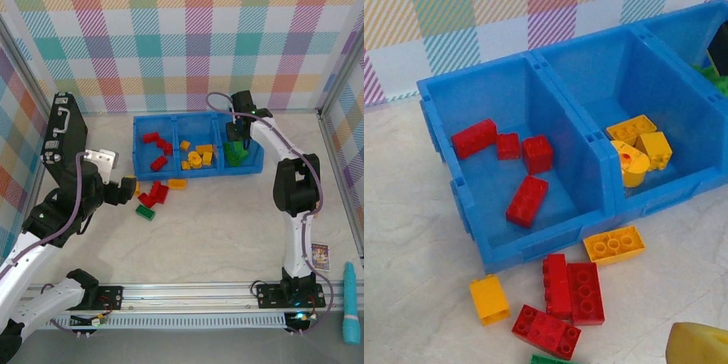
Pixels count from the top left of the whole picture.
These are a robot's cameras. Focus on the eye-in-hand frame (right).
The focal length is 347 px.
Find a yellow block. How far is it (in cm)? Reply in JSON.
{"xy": [490, 298], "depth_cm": 35.3}
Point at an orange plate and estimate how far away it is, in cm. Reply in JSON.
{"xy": [614, 244], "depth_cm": 39.5}
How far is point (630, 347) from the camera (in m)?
0.35
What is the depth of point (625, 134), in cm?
47.5
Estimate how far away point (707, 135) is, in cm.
39.7
